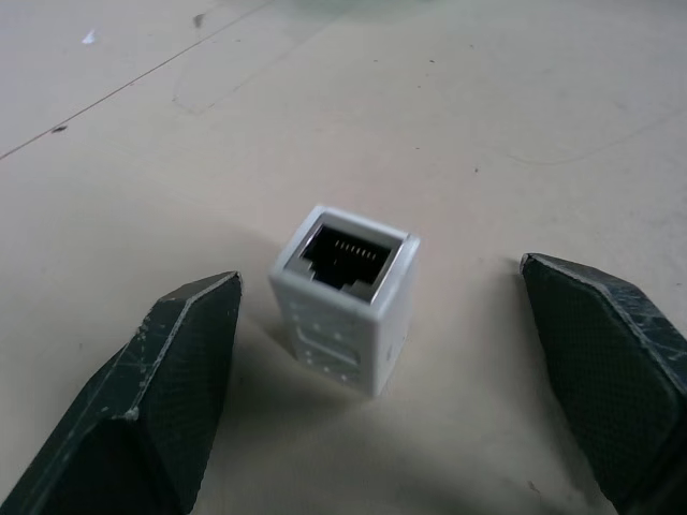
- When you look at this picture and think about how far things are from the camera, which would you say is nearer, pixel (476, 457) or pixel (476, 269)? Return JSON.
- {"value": "pixel (476, 457)"}
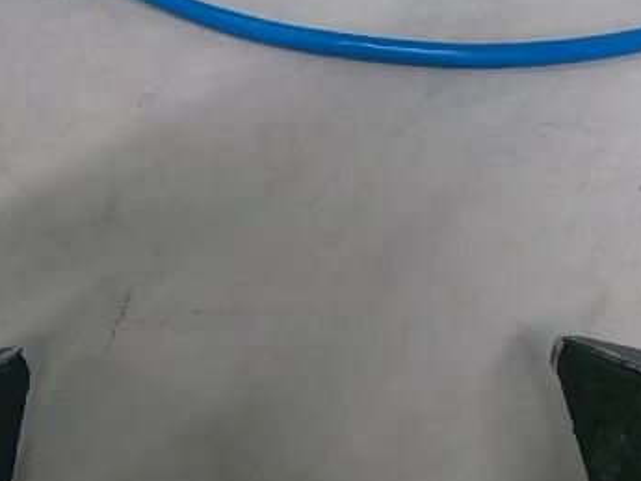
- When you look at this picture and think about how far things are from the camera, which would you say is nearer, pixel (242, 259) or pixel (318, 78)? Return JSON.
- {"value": "pixel (242, 259)"}
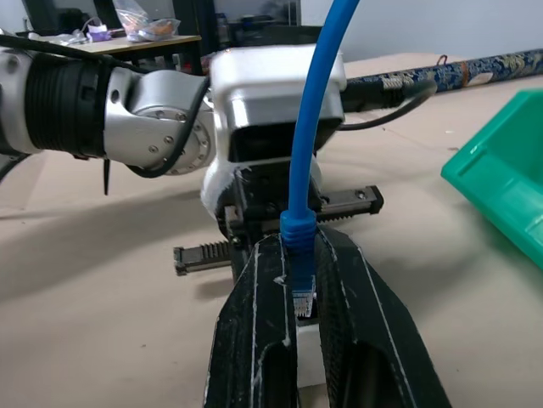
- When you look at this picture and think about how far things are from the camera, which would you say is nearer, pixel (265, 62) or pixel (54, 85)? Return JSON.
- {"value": "pixel (265, 62)"}
